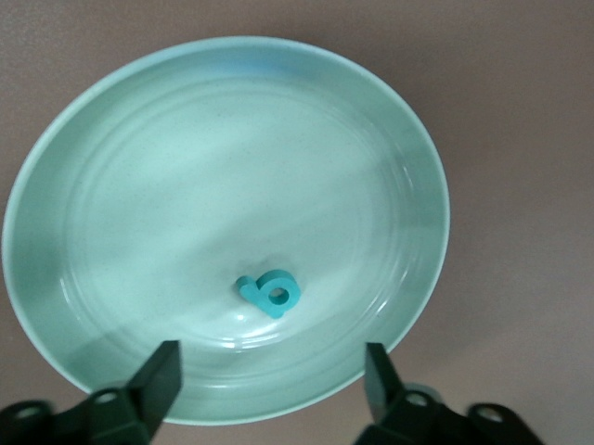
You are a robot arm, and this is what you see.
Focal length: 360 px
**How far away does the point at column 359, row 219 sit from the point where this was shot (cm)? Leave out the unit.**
19.0

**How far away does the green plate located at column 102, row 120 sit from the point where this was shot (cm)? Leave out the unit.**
13.3

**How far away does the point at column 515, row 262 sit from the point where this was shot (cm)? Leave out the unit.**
24.4

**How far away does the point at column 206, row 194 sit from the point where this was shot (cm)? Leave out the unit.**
16.6

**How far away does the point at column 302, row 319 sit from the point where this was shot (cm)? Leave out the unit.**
21.1

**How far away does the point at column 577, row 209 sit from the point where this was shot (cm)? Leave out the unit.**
23.7

